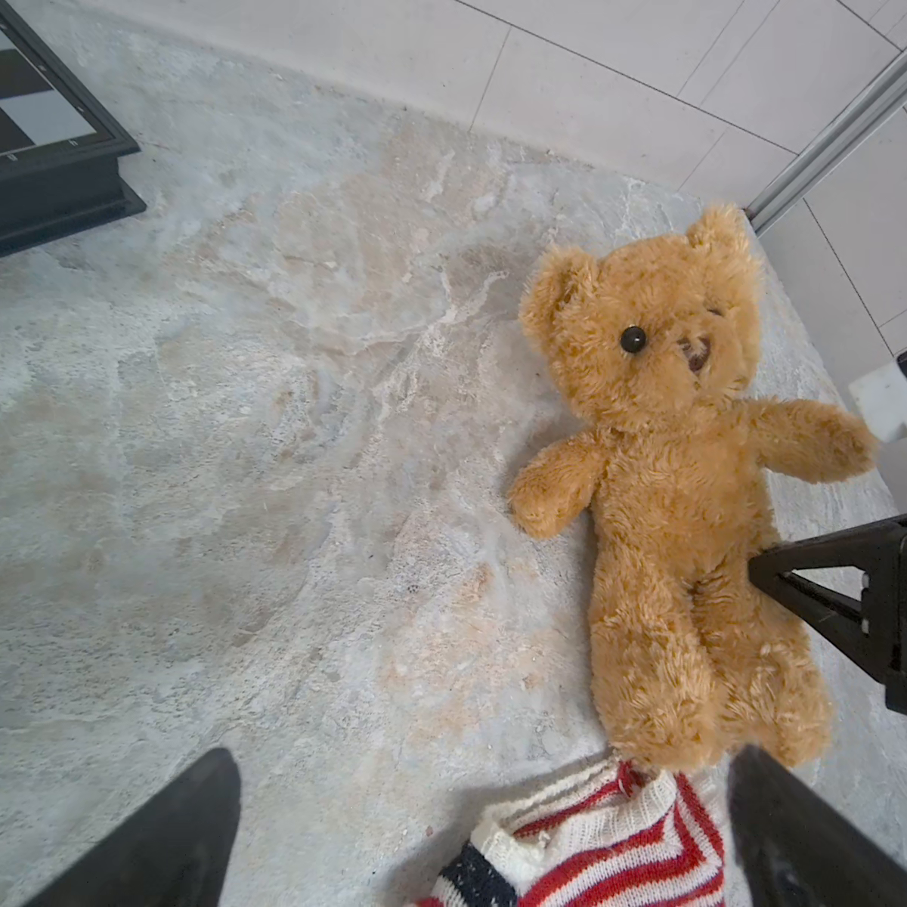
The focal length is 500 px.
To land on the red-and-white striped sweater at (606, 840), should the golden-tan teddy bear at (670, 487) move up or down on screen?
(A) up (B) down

B

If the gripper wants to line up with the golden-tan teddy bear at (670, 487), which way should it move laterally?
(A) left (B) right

B

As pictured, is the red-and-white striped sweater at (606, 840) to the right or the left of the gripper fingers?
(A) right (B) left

A

